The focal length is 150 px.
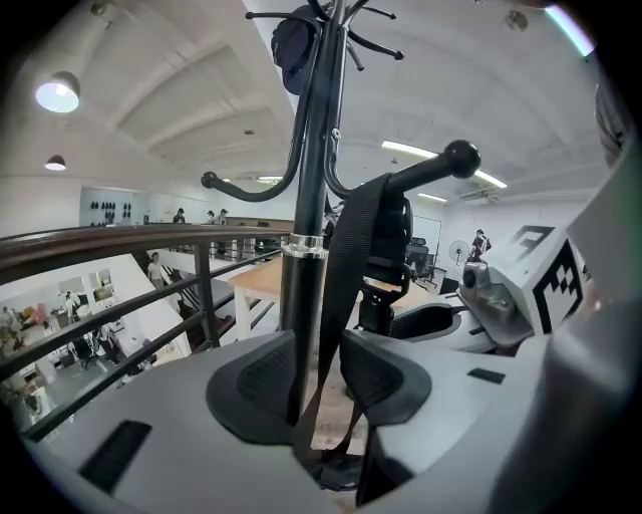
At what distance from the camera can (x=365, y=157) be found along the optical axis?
384.2cm

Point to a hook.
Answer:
(426, 170)

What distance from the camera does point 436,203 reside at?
4.907 metres

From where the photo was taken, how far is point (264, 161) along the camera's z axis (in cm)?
427.2

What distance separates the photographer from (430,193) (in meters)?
4.669

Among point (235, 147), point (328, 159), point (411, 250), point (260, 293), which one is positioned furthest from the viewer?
point (235, 147)

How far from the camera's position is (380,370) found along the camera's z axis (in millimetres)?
59

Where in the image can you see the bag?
(388, 235)

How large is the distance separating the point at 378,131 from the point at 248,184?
15.505 ft

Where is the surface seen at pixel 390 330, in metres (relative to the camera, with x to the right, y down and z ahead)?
(0.074, 0.076, 0.139)

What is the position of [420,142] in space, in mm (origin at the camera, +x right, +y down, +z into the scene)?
(2439, -2764, 2701)

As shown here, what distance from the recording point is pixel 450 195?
14.704 feet

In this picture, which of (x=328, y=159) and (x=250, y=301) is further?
(x=250, y=301)

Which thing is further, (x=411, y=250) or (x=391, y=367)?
(x=411, y=250)

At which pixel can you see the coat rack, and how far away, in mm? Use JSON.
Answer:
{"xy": [304, 290], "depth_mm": 140}

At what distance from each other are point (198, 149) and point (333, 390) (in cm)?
596.3

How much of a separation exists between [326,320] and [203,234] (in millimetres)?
694

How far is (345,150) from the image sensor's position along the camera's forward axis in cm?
365.6

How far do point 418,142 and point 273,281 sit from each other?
14.444ft

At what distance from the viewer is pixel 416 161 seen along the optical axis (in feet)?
11.468
